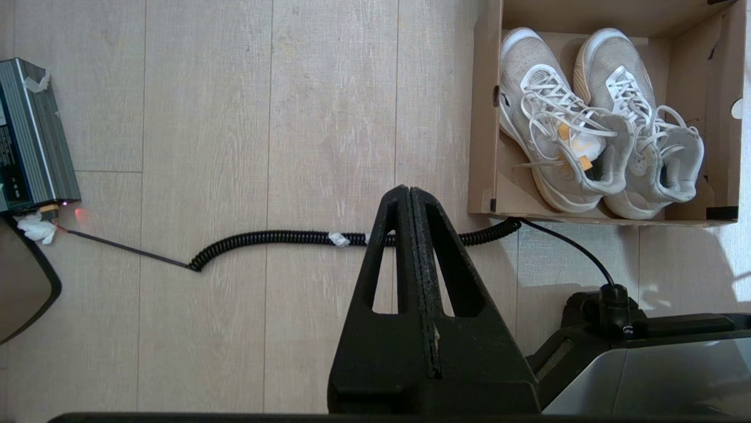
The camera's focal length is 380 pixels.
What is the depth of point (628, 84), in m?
0.58
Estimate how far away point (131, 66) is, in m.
0.63
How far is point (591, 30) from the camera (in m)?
0.62
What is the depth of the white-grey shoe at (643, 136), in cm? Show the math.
Real size ≈ 28.1 cm
Edge pixels: (614, 28), (663, 207)
Apparent size = √((663 - 614)² + (207 - 28)²) = 186 px
Depth = focal length × real size / apparent size = 380 × 28.1 / 186 = 57.4 cm
